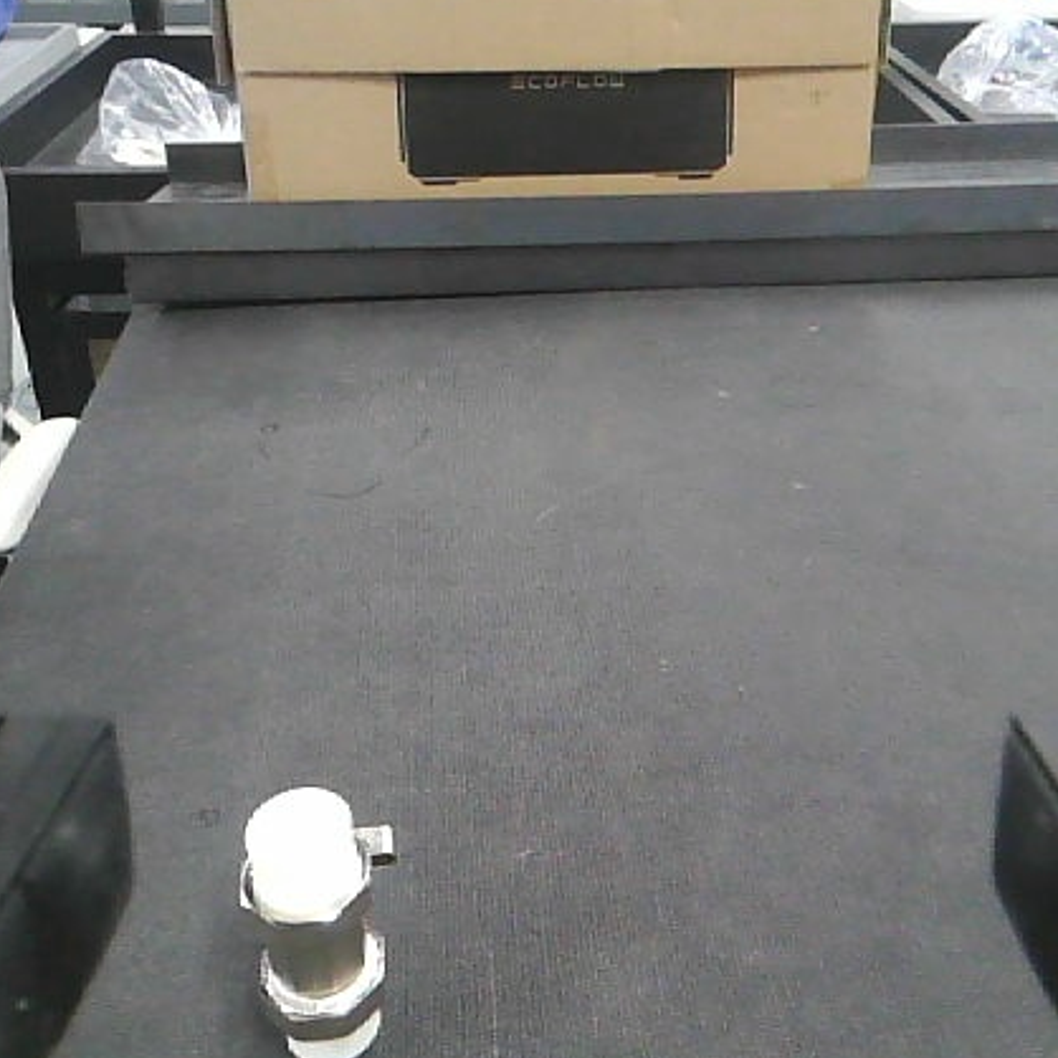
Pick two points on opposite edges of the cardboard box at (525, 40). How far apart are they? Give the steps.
Actual span ≈ 45.0 cm
Opposite edges: (231, 40), (879, 40)
Span in pixels = 879 - 231 = 648 px
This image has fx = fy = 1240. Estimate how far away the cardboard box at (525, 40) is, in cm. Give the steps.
Distance from the camera = focal length × actual span / span in pixels = 1240 × 45.0 / 648 = 86.1 cm
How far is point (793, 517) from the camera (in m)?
0.68
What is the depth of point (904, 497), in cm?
69.5
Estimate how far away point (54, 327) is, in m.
1.40
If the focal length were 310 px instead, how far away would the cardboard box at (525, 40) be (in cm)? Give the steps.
Distance from the camera = focal length × actual span / span in pixels = 310 × 45.0 / 648 = 21.5 cm
